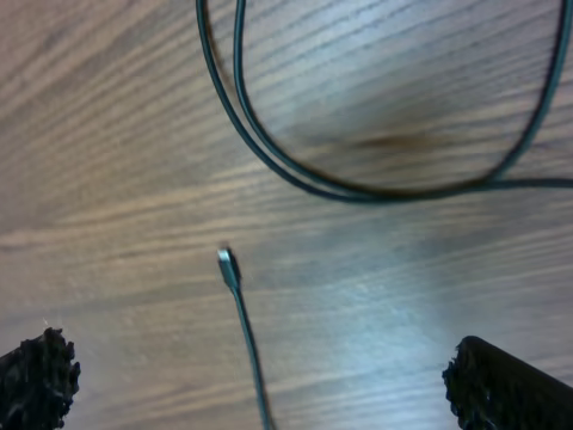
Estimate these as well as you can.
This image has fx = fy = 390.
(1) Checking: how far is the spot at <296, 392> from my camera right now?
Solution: 29.8cm
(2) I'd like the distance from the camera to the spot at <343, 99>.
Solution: 22.1cm
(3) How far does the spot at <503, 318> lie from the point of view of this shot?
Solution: 24.4cm
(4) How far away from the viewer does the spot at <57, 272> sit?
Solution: 31.1cm
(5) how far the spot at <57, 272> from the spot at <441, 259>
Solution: 29.3cm
